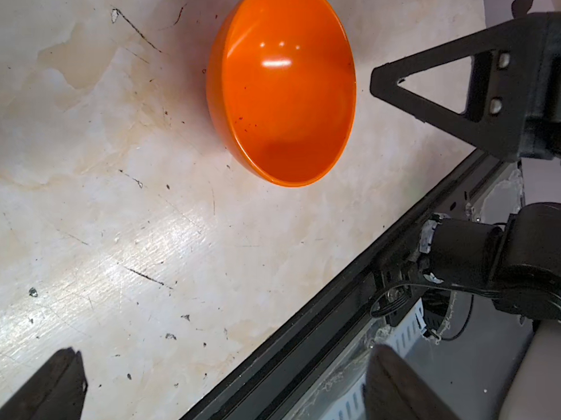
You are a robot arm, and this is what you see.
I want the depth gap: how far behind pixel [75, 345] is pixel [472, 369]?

384 mm

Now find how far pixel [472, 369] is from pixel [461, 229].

249 mm

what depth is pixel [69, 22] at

176 mm

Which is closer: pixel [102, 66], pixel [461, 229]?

Pixel [102, 66]

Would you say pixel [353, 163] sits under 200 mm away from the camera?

No

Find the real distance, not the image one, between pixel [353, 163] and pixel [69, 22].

263 mm

